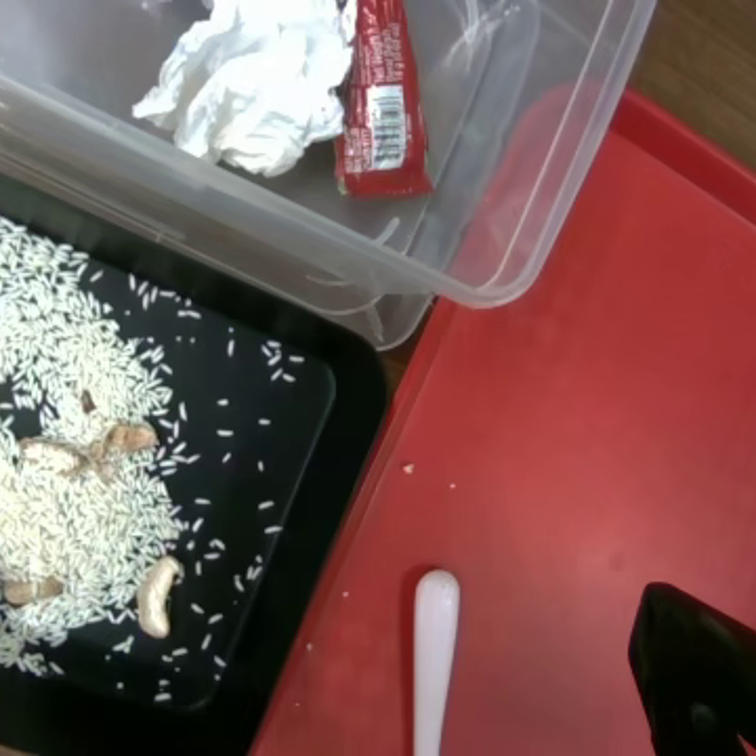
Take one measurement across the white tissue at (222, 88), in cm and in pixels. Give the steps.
Actual size ≈ 6.9 cm
Opposite edges: (152, 88), (334, 88)
Size in pixels = 334 − 152 = 182 px
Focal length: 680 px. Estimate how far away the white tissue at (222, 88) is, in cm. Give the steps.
Distance = focal length × actual size ÷ size in pixels = 680 × 6.9 ÷ 182 = 25.8 cm
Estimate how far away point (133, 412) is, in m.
0.282
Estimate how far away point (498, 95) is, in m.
0.313
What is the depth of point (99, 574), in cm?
28.0
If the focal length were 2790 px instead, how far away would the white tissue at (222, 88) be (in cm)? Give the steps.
Distance = focal length × actual size ÷ size in pixels = 2790 × 6.9 ÷ 182 = 105.8 cm
